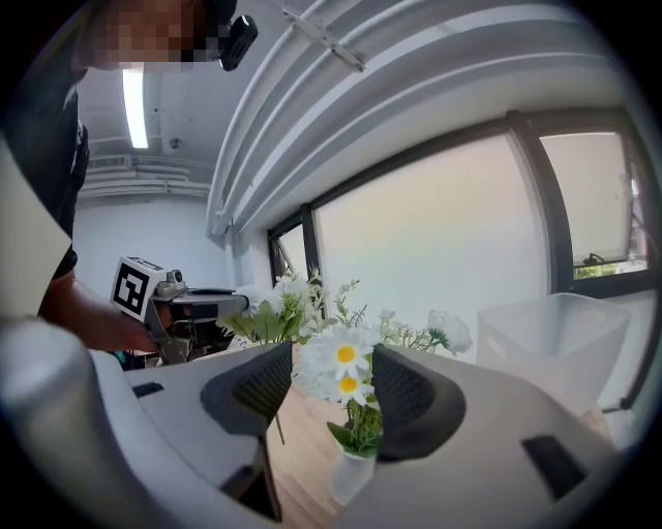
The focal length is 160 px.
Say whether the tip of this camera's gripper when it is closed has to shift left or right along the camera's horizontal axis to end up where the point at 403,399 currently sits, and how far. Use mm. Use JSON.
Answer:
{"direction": "right", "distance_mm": 47}

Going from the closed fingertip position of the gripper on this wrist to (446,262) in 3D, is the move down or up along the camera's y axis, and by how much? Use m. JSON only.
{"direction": "up", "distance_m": 0.062}

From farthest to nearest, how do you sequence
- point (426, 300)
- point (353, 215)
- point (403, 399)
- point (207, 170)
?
point (207, 170)
point (353, 215)
point (426, 300)
point (403, 399)

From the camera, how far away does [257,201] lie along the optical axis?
1538 mm

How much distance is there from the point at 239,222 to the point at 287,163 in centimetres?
143.1

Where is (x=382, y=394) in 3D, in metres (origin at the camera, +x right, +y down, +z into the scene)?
(0.034, 0.087, 0.085)

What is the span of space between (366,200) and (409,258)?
49.4cm

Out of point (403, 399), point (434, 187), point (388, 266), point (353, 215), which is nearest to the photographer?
point (403, 399)

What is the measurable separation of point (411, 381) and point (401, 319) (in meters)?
1.028

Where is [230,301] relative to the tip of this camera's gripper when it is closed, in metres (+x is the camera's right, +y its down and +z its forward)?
(-0.133, -0.003, 0.084)

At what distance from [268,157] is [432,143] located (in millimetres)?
1045

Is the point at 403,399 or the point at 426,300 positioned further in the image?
the point at 426,300

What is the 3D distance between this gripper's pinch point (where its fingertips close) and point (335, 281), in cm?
124.2

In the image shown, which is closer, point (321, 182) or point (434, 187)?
point (434, 187)

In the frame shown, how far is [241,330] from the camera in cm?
19.7

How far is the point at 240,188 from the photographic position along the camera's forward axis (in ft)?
4.057

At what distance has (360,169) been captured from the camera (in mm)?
941

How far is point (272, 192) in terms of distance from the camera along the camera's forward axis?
1.314 meters

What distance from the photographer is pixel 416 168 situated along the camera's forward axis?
0.775 metres

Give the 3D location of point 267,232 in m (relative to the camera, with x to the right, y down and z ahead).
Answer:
(-0.899, -0.443, 2.067)

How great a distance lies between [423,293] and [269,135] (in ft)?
4.347

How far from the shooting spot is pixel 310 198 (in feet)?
4.270

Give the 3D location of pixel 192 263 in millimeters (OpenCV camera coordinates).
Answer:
(-2153, -11, 1957)

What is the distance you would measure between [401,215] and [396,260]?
0.936 ft

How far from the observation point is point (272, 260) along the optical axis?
2.079m

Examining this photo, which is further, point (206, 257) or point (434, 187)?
point (206, 257)

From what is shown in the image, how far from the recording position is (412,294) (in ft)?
2.936
